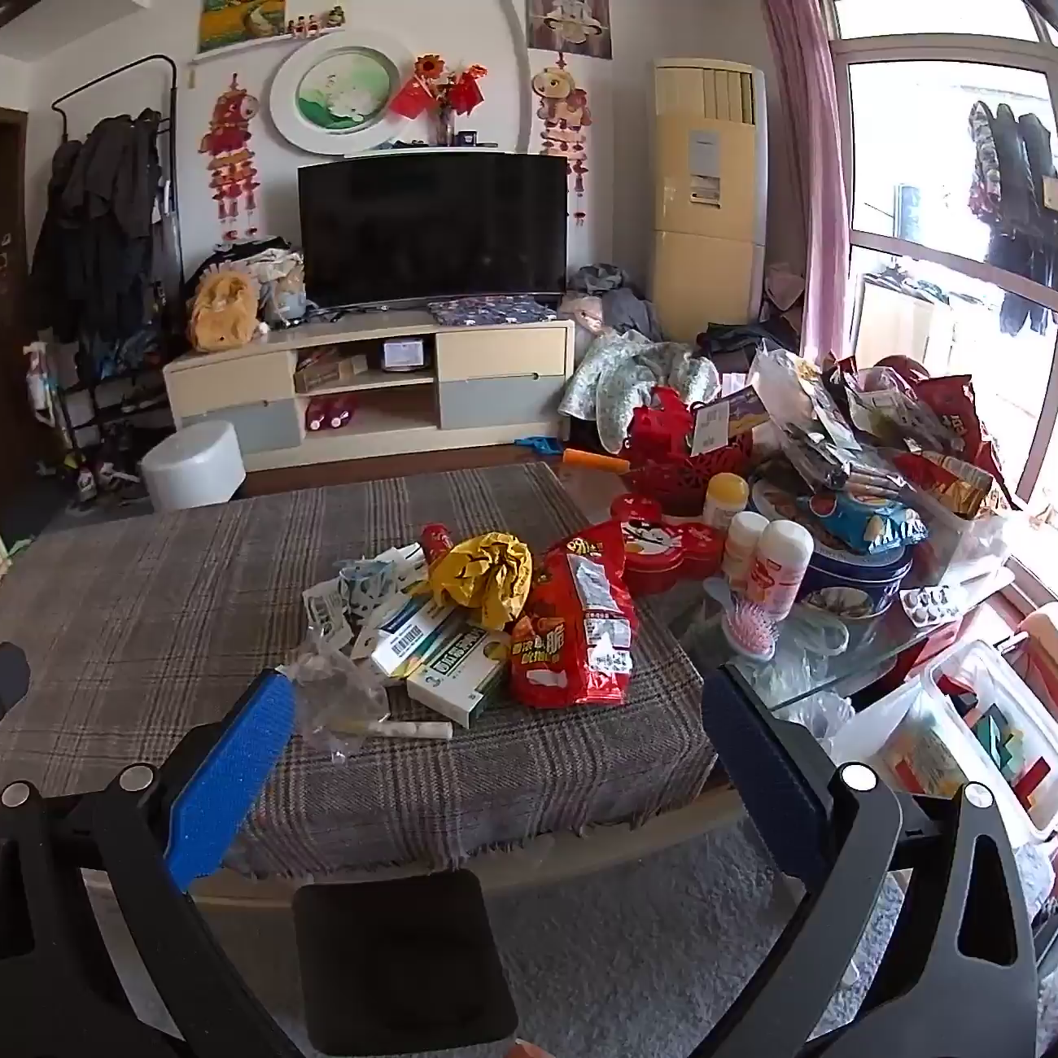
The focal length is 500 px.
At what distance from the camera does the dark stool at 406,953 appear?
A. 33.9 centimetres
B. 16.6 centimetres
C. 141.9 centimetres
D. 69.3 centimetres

A.

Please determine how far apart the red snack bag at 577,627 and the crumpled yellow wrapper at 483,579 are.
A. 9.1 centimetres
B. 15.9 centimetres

A.

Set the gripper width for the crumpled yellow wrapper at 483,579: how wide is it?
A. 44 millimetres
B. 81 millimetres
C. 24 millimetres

B.

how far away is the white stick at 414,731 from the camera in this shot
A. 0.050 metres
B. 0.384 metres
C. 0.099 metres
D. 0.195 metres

B.

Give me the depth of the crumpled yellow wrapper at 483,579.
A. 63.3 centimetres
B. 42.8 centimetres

B.

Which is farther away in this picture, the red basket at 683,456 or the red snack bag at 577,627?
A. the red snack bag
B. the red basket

B.

